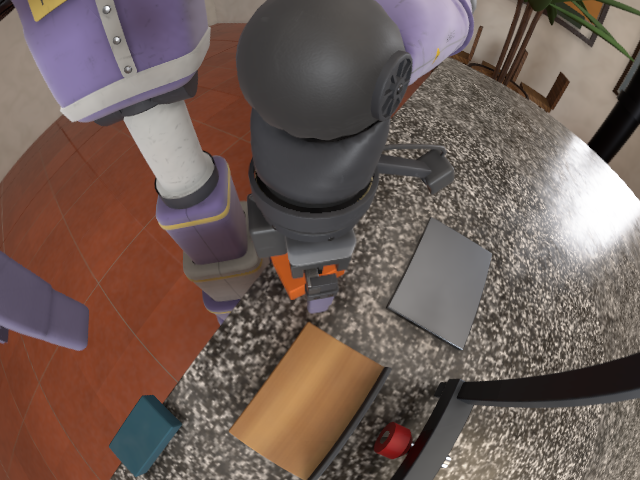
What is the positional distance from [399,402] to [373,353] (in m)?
0.065

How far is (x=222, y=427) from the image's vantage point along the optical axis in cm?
20.7

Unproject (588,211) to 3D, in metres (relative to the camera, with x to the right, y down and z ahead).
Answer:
(0.683, -0.072, 0.389)

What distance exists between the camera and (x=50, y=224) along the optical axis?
140.6 centimetres

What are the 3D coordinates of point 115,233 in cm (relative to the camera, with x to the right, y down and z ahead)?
(-143.2, -4.6, 139.2)

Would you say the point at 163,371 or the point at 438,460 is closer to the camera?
the point at 438,460

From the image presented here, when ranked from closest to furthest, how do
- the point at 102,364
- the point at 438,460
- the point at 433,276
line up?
the point at 438,460, the point at 433,276, the point at 102,364

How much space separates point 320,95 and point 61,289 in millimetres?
2203

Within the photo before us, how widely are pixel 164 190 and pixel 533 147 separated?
856 mm

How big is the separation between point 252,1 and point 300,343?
19.808 feet

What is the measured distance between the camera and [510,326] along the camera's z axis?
0.266 metres

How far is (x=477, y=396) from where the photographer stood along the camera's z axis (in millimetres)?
149

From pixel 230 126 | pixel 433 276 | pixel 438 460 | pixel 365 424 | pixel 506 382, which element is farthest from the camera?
pixel 230 126

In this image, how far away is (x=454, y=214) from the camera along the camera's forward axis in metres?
0.352

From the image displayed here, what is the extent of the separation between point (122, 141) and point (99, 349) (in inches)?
77.95

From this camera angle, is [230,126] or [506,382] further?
[230,126]

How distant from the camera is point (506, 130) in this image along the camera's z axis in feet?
1.640

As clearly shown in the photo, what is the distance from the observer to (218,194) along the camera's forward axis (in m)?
0.414

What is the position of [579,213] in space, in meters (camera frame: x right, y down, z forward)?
(0.617, -0.063, 0.381)

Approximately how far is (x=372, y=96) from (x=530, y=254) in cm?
42.3

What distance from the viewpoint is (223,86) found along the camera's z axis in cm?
231.9

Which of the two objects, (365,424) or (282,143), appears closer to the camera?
(282,143)

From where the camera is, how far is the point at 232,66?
2.614 metres
